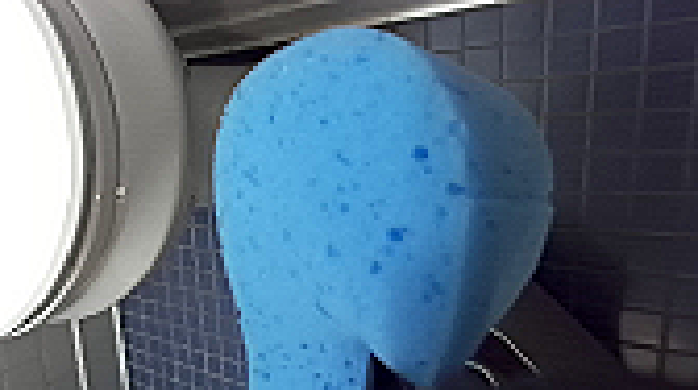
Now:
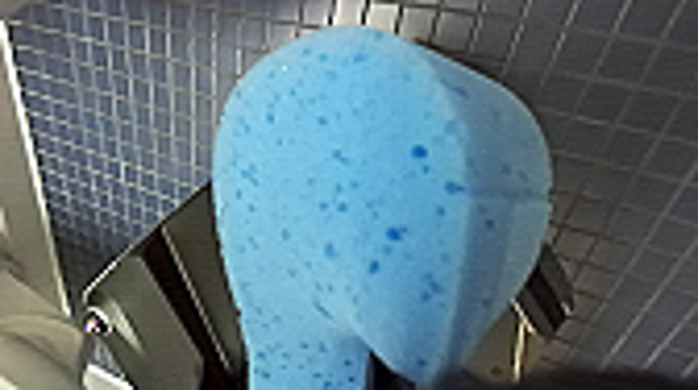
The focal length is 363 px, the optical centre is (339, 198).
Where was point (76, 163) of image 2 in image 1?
[162, 357]
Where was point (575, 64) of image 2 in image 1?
[652, 225]
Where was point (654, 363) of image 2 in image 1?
out of view
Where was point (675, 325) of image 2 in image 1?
out of view
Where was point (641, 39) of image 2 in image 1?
out of view
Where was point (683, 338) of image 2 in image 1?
out of view
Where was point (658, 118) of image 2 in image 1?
out of view
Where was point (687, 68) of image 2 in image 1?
out of view
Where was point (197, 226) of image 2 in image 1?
out of view
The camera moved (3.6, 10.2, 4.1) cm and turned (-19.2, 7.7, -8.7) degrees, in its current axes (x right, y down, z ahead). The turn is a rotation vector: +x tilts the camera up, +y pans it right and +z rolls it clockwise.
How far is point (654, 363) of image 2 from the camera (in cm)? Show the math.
In image 1: out of view, so can't triangulate
Depth by eye ≈ 58.8 cm
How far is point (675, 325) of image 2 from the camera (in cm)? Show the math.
In image 1: out of view, so can't triangulate
Depth by eye ≈ 55.6 cm
